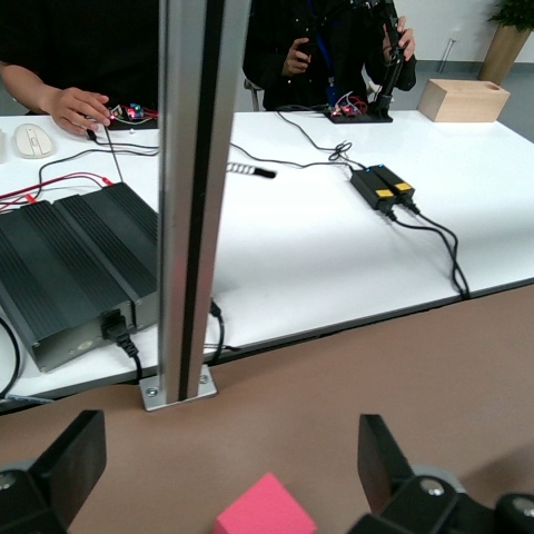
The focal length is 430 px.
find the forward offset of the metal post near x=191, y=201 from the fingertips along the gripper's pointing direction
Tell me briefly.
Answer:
Something like 5.7 in.
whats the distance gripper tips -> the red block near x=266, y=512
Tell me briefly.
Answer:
About 9.5 in from the red block near x=266, y=512.
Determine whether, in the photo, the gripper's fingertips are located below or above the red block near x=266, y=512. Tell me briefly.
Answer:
The gripper's fingertips appear above the red block near x=266, y=512 in the photo.
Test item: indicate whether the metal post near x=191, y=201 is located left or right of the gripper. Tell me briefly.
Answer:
Left for the metal post near x=191, y=201.
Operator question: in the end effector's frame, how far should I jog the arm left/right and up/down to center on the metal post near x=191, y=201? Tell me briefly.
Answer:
Move the gripper 1.4 in left and 3.9 in up.
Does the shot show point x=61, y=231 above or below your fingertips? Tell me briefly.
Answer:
In the shot, point x=61, y=231 is above the fingertips.
